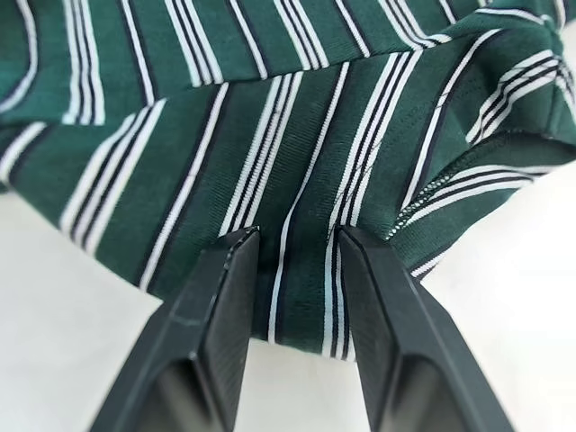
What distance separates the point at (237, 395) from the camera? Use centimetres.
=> I'd say 7.0 cm.
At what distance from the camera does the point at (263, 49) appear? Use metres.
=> Estimated at 0.115 m.
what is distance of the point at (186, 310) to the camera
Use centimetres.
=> I'd say 5.9 cm.
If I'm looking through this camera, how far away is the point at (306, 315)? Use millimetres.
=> 93 mm from the camera.
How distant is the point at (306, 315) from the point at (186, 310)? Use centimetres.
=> About 4.6 cm apart.
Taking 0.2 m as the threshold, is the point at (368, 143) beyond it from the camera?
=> nope
